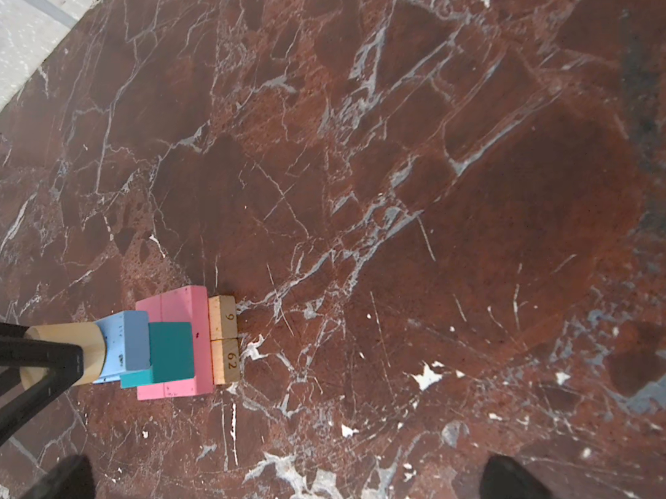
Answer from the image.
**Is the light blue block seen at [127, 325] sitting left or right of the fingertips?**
Left, that's it.

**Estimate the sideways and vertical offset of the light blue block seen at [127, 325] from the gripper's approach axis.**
It's 0.077 m to the left and 0.045 m down.

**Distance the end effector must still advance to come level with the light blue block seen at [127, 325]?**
Something like 0.110 m.

